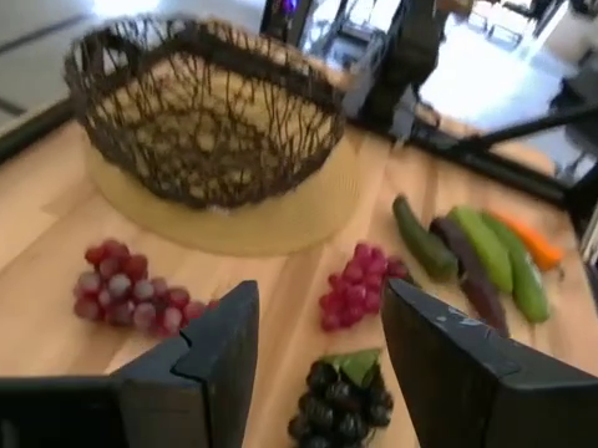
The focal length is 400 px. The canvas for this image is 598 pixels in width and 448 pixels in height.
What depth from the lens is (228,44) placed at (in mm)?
721

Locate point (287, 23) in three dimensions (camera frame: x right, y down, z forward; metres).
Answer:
(-0.074, -1.213, 2.434)

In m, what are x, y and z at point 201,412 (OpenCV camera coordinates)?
(-0.014, 0.027, 0.056)

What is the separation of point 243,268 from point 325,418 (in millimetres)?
178

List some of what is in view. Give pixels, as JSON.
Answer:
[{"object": "dark wire basket", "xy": [206, 105]}]

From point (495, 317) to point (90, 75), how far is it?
55.7cm

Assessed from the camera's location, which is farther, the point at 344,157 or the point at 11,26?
the point at 11,26

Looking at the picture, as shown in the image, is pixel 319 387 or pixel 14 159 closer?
pixel 319 387

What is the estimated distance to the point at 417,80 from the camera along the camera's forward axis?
63.5cm

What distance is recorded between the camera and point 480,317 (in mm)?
471

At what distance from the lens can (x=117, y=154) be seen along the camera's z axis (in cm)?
40.5

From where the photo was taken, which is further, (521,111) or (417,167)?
(521,111)

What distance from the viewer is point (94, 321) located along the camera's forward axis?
0.335m

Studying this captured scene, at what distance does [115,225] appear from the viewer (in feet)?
1.344

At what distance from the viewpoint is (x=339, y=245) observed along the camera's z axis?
483 millimetres

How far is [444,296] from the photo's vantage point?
0.476 meters

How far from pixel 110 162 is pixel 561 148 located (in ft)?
9.168

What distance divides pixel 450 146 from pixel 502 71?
11.742ft
